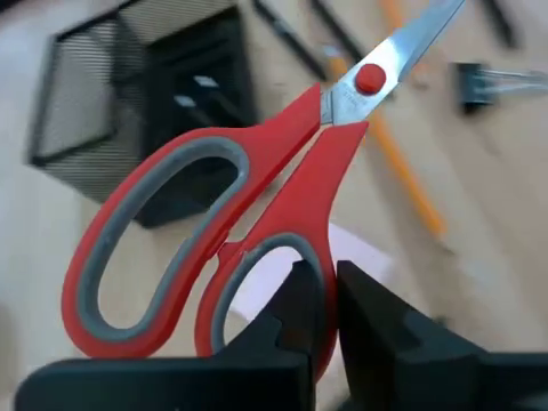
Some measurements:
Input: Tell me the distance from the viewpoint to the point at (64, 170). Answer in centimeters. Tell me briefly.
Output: Somewhere near 20.2 centimetres.
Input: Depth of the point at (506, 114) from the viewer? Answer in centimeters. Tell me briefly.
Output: 22.0 centimetres from the camera.
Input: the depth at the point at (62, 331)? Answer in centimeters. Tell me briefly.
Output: Close to 26.9 centimetres.
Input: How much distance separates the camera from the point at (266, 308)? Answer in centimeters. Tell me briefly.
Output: Approximately 7.5 centimetres.
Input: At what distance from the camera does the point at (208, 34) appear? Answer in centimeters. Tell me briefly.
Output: 34.3 centimetres or so.
